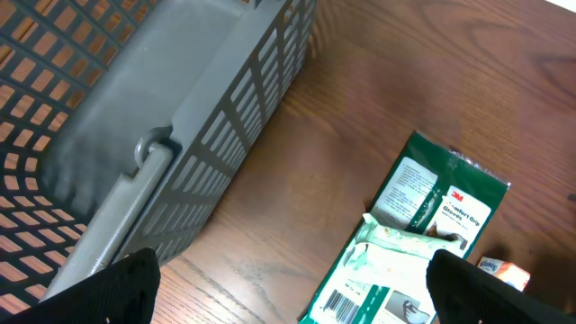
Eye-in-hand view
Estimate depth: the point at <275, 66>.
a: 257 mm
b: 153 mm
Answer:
a: 257 mm
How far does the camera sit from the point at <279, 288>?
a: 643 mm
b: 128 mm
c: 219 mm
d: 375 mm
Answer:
d: 375 mm
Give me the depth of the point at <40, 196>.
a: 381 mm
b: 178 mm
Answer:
a: 381 mm
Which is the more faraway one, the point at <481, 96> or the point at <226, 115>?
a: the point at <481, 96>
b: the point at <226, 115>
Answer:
a: the point at <481, 96>
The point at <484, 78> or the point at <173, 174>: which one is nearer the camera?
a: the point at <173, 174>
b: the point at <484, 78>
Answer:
a: the point at <173, 174>
